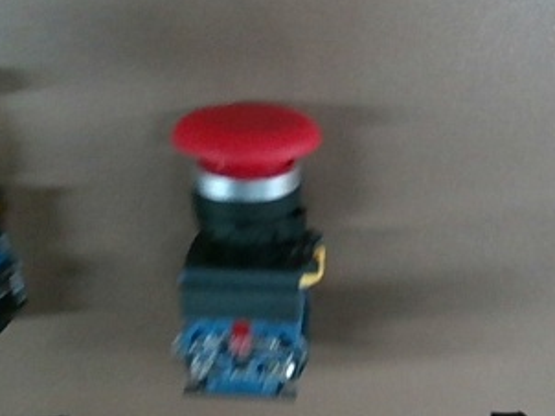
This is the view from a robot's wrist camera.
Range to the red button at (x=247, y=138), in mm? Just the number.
185

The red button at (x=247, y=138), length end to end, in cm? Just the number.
3.9

